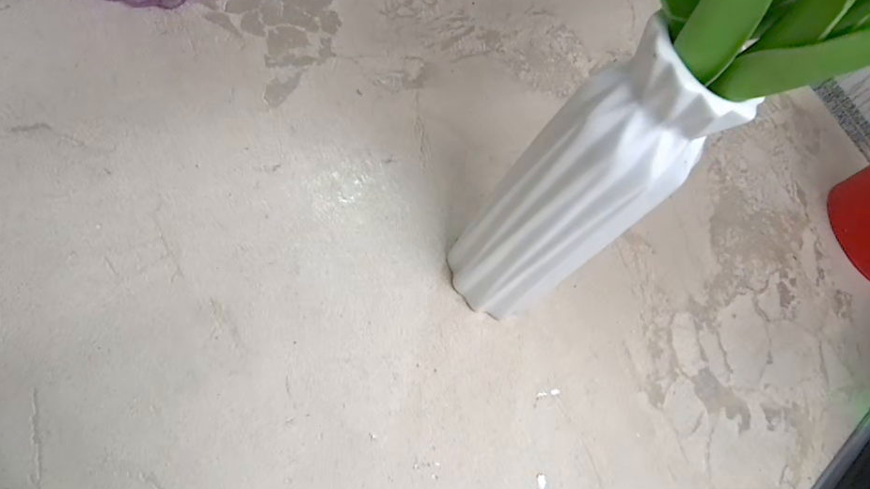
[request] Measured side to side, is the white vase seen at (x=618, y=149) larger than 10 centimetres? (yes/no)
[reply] no
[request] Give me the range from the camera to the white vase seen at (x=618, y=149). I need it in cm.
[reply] ~25.2 centimetres
